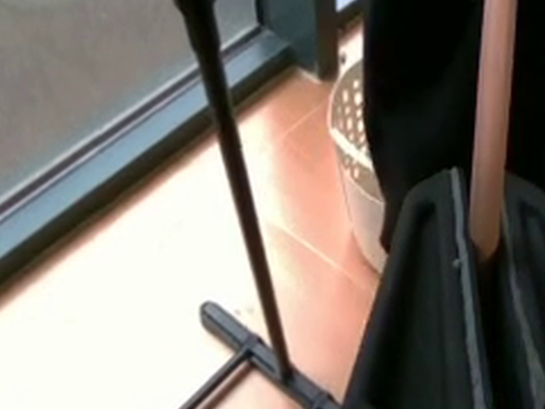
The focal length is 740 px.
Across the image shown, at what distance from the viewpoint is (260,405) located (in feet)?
3.923

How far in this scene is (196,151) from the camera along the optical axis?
1515 millimetres

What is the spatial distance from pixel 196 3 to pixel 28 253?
85.3 cm

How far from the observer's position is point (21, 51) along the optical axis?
4.129 feet

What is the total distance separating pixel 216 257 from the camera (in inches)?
53.67

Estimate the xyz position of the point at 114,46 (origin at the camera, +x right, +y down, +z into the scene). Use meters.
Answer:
(-0.267, -0.277, 1.391)

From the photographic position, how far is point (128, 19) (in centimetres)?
137.8

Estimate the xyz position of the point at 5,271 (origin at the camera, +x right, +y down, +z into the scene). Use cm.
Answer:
(-43.1, 11.2, 133.6)

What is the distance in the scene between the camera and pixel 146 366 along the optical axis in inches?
49.00

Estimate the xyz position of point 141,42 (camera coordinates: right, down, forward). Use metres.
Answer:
(-0.227, -0.295, 1.428)

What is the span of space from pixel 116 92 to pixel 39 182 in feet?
0.702

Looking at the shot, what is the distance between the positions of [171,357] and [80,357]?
140 mm

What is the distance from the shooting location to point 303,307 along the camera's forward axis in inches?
51.16

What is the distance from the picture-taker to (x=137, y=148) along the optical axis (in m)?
1.441

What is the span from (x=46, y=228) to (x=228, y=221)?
303mm

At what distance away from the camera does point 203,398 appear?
120.2cm
